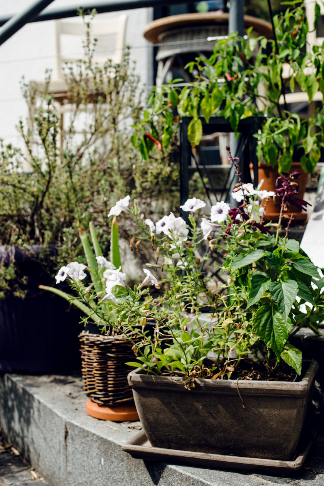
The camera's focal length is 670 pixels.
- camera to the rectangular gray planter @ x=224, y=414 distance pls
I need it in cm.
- 157.2 cm, roughly.
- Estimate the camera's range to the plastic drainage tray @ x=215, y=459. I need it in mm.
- Somewhere near 1574 mm.
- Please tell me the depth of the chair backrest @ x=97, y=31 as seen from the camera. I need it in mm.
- It's 3499 mm away.
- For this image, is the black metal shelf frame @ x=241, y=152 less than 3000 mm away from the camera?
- Yes
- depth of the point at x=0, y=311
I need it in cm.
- Roughly 233.3 cm from the viewpoint.
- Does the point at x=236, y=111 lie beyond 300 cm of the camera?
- No
